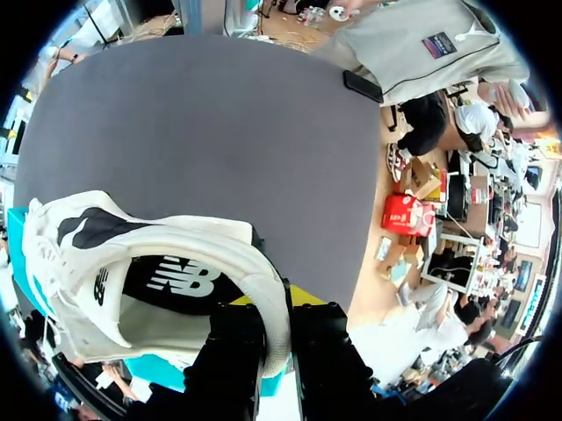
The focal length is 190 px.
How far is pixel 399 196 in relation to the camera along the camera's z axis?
125.3 cm

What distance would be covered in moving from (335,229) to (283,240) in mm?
137

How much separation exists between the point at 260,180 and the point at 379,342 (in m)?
2.36

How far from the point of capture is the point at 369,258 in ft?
4.59

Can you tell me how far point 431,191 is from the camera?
3.781 ft

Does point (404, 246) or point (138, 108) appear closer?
point (138, 108)

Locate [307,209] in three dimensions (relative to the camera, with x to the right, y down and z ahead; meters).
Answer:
(0.067, -0.013, 0.431)

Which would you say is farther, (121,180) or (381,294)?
(381,294)

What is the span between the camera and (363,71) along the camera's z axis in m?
0.49

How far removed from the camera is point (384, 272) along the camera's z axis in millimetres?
1363

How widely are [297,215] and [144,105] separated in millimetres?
483

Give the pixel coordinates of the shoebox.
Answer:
(159, 373)

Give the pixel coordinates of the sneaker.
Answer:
(133, 264)

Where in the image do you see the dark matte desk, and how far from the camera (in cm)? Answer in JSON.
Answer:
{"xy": [220, 123], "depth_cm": 36.9}

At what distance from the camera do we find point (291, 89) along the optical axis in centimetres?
40.1

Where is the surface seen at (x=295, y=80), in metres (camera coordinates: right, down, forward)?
(0.044, -0.361, 0.401)

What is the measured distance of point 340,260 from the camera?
463 millimetres

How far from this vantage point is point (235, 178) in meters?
0.39

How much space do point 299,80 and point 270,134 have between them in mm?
196

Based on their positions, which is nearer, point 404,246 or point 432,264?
point 404,246
